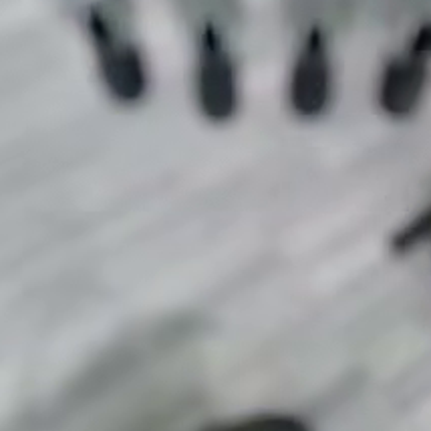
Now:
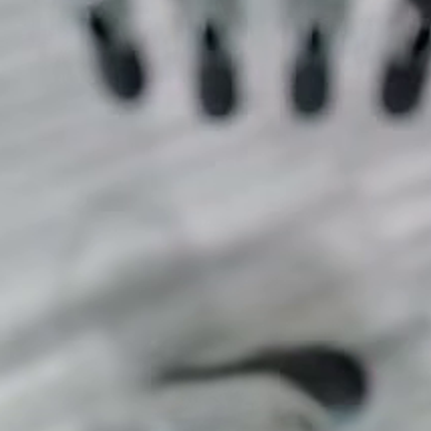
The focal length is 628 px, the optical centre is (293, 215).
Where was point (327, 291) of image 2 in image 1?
[263, 358]
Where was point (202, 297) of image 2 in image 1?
[140, 384]
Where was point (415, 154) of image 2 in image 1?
[331, 212]
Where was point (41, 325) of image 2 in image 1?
out of view
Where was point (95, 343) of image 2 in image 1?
out of view
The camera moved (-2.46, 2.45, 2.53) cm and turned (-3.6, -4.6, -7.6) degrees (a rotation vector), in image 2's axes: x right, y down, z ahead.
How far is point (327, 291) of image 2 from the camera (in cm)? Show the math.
Match in image 1: (263, 358)
Lens distortion: small
With the camera's turn undone = (263, 358) rotated by (3.6, 4.6, 7.6) degrees = (298, 315)
Parallax in x = 298 - 327 = -29 px
Pixels from centre = 298 - 293 = 5 px
Depth = (focal length * move right - pixels from centre * move ahead) / parallax = (628 * (-2.46) - 5 * 2.53) / (-29) = (-1544.88 - 12.65) / (-29) = -1557.53 / (-29) = 53.7 cm
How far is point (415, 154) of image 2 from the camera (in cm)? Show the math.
Match in image 1: (331, 212)
Lens distortion: small
With the camera's turn undone = (331, 212) rotated by (3.6, 4.6, 7.6) degrees = (385, 181)
Parallax in x = 385 - 415 = -30 px
Pixels from centre = 385 - 293 = 92 px
Depth = (focal length * move right - pixels from centre * move ahead) / parallax = (628 * (-2.46) - 92 * 2.53) / (-30) = (-1544.88 - 232.76) / (-30) = -1777.64 / (-30) = 59.3 cm
